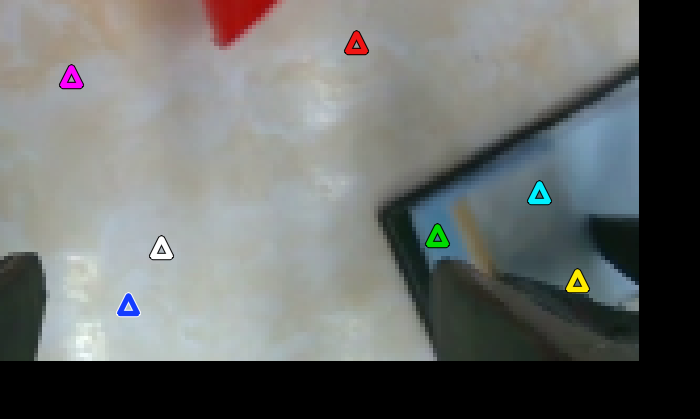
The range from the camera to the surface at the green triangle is 33.4cm.
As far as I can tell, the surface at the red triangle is 32.0cm from the camera.
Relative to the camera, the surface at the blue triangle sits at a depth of 29.6cm.
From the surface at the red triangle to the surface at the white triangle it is 11.9cm.
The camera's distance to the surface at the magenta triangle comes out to 27.9cm.
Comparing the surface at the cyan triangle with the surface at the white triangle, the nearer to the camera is the surface at the white triangle.
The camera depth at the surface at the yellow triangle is 36.2cm.
